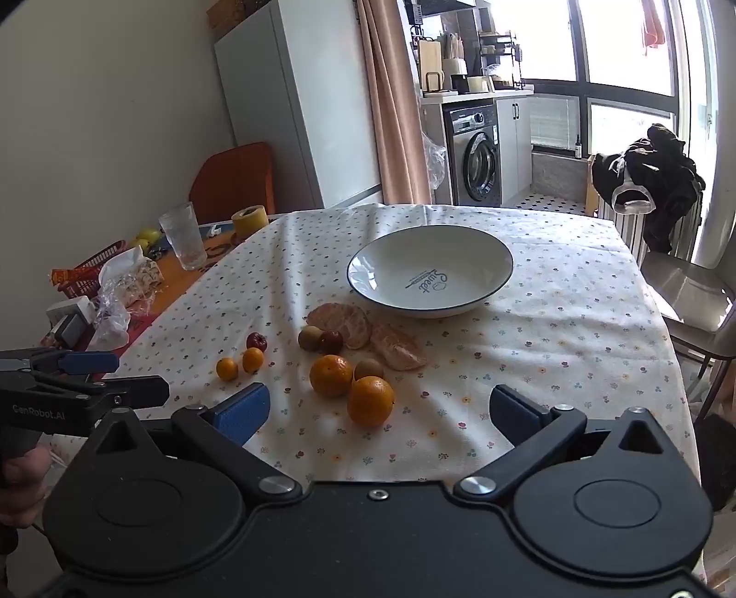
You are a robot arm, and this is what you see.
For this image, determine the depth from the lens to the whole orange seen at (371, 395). Close to 270 mm.
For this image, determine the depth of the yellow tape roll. Close to 703 mm.
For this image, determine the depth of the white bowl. Close to 457 mm.
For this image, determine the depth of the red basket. Close to 600 mm.
